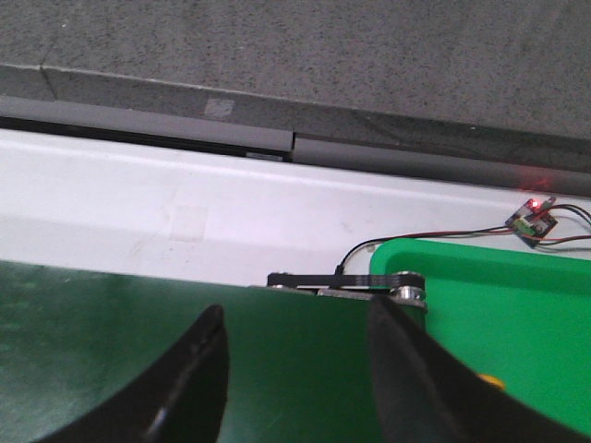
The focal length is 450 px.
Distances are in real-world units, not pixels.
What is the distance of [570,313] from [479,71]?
0.235 meters

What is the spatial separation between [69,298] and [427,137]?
31.7 centimetres

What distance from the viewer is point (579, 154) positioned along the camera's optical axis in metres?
0.414

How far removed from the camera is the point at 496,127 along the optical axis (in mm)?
397

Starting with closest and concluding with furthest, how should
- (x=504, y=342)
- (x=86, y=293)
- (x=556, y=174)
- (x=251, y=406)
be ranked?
(x=251, y=406), (x=86, y=293), (x=504, y=342), (x=556, y=174)

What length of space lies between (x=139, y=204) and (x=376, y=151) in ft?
0.782

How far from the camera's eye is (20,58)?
39.4cm

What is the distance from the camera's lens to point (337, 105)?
0.395m

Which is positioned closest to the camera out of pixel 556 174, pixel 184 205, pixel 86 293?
pixel 86 293

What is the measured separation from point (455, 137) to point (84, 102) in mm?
339

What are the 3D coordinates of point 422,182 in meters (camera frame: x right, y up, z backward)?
(0.136, 0.030, -0.476)

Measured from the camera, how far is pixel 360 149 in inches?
18.25

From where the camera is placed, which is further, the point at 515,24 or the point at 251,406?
the point at 515,24

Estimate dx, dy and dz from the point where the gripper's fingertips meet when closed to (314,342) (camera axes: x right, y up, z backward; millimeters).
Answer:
(11, -56, -186)

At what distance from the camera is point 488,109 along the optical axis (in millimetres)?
408

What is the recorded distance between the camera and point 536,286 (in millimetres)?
408

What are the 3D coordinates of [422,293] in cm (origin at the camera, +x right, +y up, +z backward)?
(9.4, -5.9, -33.0)

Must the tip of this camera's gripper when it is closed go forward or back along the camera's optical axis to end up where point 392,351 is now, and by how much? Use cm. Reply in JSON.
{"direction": "back", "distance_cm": 2.6}

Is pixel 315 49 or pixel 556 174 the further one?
pixel 556 174

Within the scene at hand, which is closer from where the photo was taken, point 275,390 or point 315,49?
point 275,390

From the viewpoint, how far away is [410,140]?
420mm

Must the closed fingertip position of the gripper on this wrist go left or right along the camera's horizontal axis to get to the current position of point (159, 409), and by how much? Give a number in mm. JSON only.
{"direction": "left", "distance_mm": 23}

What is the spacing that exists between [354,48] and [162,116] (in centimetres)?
19.7

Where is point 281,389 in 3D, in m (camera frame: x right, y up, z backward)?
(-0.007, -0.111, -0.285)

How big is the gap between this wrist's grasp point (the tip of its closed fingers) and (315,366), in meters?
0.191

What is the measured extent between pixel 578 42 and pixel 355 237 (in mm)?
318

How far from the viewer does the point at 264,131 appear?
0.450 meters
